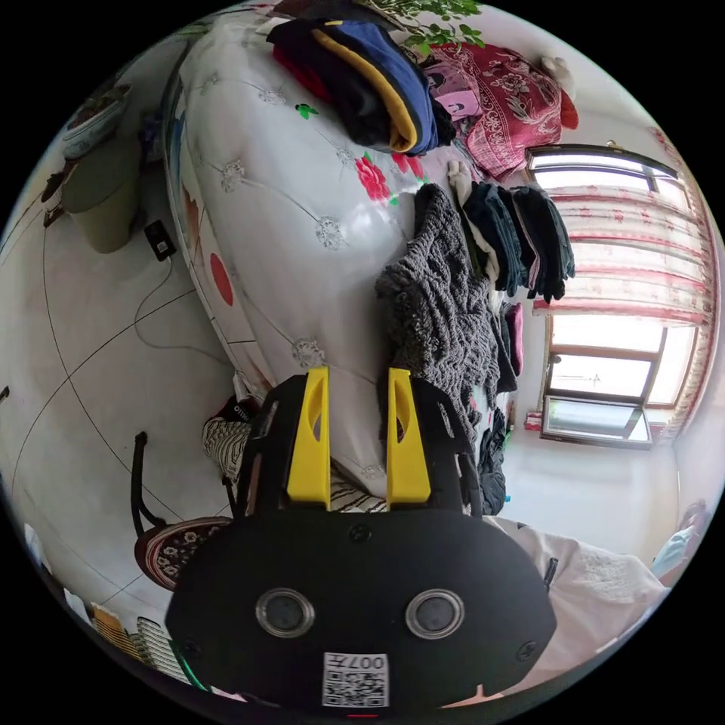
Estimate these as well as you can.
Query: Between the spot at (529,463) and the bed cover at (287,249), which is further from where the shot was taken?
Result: The spot at (529,463)
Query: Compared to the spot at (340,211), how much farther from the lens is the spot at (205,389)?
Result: 22.6 inches
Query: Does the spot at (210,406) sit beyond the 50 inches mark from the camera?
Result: No
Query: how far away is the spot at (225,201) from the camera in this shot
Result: 6.0 inches
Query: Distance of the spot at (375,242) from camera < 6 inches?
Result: No
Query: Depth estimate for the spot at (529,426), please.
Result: 90.3 inches
